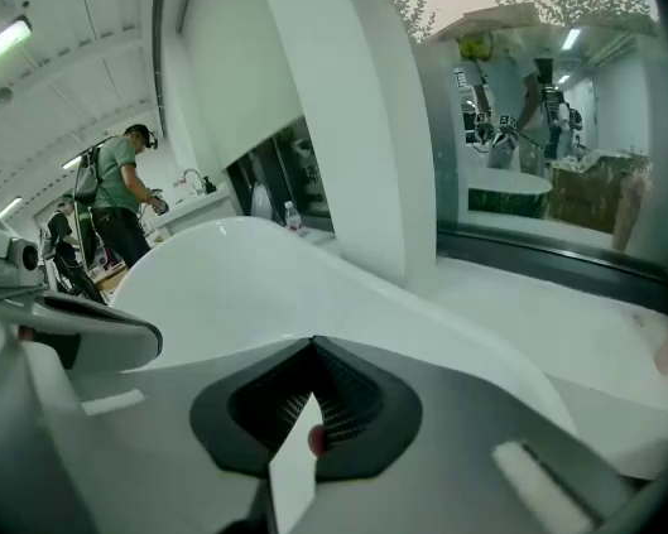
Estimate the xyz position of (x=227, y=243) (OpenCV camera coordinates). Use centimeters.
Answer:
(-50.4, -10.8, 82.5)

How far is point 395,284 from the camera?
445 mm

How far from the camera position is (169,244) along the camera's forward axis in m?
0.72

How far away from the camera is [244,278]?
851 millimetres

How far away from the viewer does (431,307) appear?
32.3 cm

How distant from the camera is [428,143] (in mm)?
356

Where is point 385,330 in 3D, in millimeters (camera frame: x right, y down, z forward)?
(122, 149, 441)

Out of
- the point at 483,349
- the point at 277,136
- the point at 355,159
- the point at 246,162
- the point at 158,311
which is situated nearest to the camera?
the point at 483,349

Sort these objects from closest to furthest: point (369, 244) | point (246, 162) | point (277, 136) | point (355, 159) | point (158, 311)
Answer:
point (355, 159) → point (369, 244) → point (158, 311) → point (277, 136) → point (246, 162)

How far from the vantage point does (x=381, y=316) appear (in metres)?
0.43

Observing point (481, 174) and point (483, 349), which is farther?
point (481, 174)

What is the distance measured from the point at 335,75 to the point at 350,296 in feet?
1.56

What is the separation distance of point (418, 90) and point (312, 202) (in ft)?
3.04

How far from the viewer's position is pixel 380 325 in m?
0.45

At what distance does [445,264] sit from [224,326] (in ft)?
3.25

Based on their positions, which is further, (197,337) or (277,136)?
(277,136)

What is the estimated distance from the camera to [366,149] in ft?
0.99

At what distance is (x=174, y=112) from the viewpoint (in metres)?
1.12

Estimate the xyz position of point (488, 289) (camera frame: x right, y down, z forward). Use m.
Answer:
(0.396, 0.066, 0.428)

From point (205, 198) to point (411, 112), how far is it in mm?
1105

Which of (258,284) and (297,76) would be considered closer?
(297,76)

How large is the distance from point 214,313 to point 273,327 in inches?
12.24

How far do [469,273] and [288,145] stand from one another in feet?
3.68
